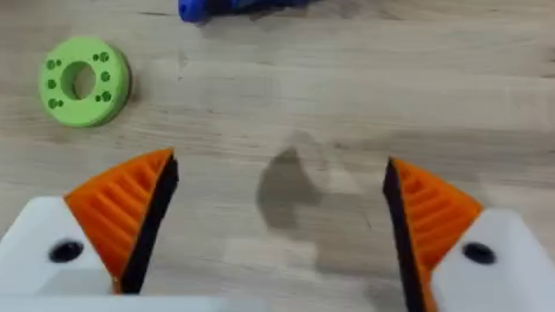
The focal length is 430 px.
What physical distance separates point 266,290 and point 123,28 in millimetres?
289

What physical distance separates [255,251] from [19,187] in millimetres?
253

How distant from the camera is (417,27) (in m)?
0.38

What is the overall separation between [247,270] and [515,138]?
257 mm

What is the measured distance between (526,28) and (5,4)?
0.51m

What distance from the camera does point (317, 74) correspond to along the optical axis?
1.281 ft

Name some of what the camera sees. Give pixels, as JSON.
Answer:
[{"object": "flat green ring disc", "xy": [84, 80]}]

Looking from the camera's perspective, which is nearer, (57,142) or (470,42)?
(470,42)

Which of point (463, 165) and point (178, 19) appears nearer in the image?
point (463, 165)

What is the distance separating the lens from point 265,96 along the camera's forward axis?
0.40 metres

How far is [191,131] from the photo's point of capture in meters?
0.41

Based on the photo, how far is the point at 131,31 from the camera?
0.42 m

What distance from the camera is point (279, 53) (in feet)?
1.30

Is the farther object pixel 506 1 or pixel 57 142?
pixel 57 142

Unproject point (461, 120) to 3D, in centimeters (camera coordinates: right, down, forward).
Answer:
(15.8, -3.1, 37.1)

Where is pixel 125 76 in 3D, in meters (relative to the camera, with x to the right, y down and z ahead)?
(-0.147, -0.077, 0.407)

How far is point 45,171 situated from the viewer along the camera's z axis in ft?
1.41

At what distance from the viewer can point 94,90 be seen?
40.2 cm
